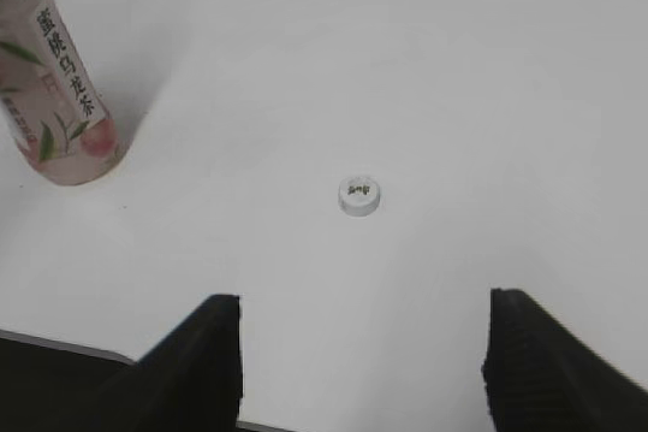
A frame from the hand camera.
Prompt: Is it untrue that the small round white cap at [361, 197] is not right of the bottle at [46, 80]?
Response: yes

Prompt: If I exchange the positions of the small round white cap at [361, 197] and the bottle at [46, 80], which way does the small round white cap at [361, 197] travel in this photo, right or left?
Response: left

